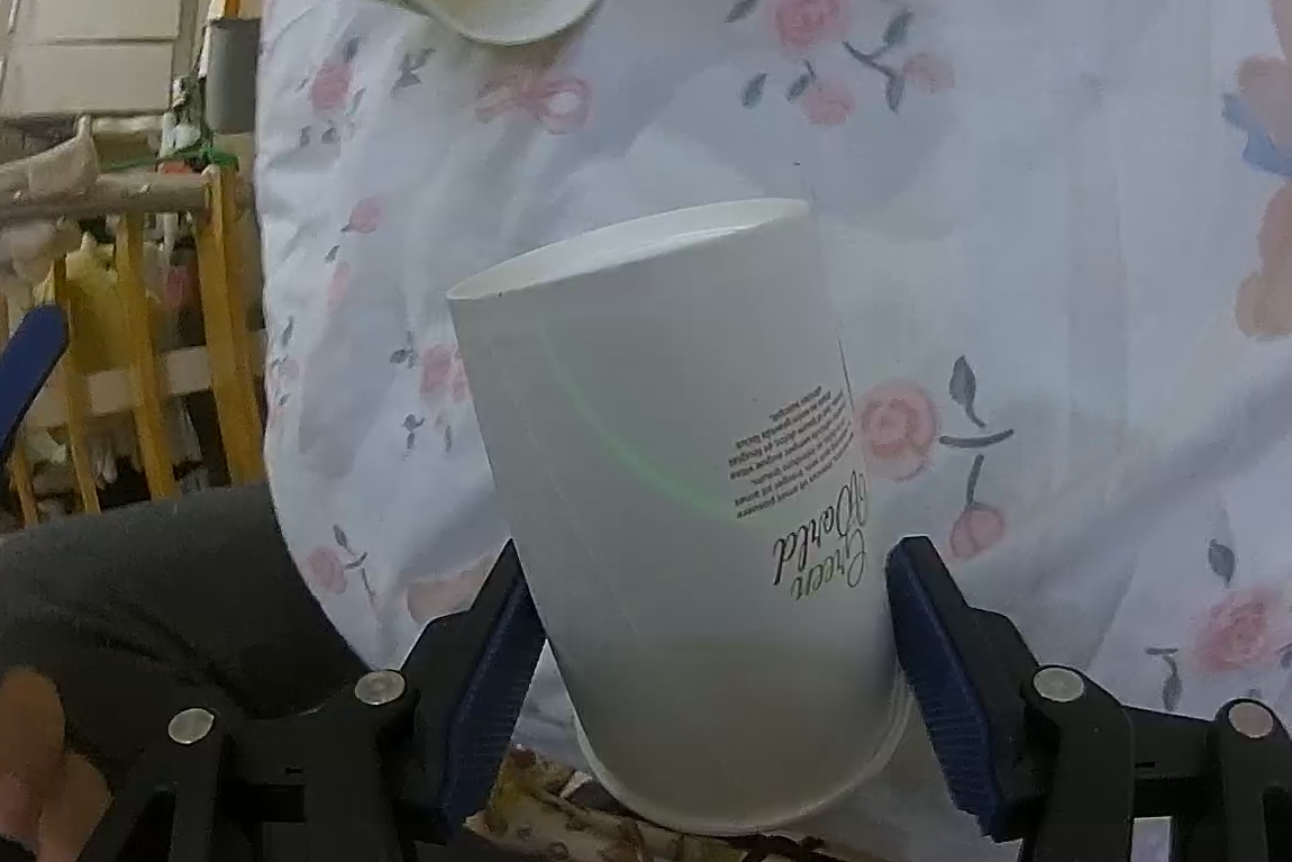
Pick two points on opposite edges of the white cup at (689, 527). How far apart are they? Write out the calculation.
True size ≈ 4.9 cm
Edge pixels: (525, 566), (865, 486)
Size in the image = √((865 - 525)² + (566 - 486)²) = 349 px
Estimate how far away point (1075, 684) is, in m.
0.07
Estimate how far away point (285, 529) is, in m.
0.25
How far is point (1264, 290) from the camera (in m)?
0.10
